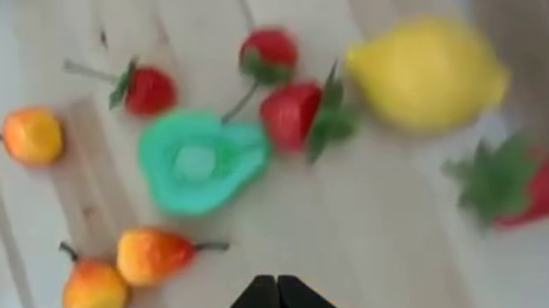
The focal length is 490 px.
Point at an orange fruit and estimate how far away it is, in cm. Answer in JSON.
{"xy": [29, 135], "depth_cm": 24.5}
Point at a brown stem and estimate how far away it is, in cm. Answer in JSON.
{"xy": [238, 109], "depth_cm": 24.1}
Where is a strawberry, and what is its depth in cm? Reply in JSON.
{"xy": [513, 195], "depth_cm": 18.3}
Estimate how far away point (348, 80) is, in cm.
22.7
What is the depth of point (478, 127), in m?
0.21
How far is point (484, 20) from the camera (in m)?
0.21
